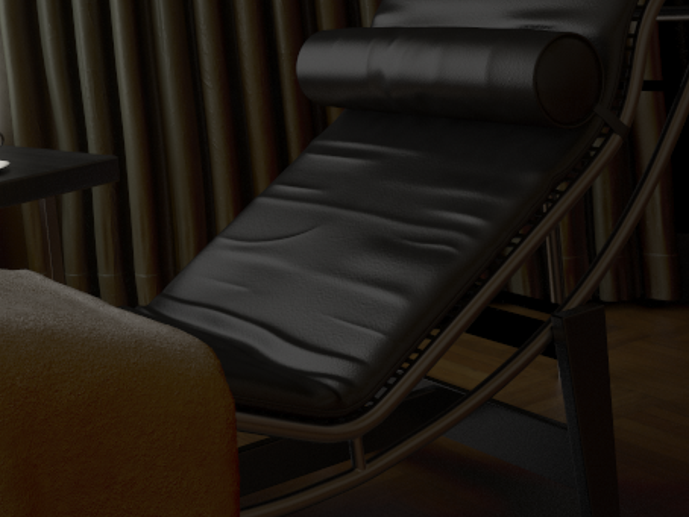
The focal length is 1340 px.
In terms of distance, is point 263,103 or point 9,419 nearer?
point 9,419

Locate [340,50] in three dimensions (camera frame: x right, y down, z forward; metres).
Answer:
(0.00, -0.33, 2.13)

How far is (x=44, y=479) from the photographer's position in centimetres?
141

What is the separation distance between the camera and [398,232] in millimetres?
1902

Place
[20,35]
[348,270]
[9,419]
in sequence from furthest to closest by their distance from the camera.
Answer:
[20,35], [348,270], [9,419]

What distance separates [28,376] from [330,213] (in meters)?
0.75

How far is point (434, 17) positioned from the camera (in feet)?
7.10

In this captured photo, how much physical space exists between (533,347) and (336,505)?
1.59 ft

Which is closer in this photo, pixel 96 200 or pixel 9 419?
pixel 9 419

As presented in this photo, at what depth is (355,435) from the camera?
1672 millimetres

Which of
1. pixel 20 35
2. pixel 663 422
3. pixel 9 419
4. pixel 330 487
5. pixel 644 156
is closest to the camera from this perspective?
pixel 9 419

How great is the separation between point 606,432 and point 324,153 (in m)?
0.62

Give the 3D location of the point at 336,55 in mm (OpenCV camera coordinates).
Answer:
(-11, -321, 2138)

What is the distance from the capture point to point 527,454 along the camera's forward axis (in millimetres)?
1992

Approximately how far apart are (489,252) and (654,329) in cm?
118

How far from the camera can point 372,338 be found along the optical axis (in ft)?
5.70

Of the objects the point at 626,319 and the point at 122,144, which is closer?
the point at 626,319

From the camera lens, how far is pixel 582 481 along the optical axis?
74.2 inches

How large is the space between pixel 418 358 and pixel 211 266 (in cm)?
49

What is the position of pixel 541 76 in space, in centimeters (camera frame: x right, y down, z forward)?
(26, -24, 180)

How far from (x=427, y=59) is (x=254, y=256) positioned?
40 centimetres

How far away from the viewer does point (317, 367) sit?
1750 millimetres

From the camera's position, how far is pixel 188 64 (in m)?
3.06
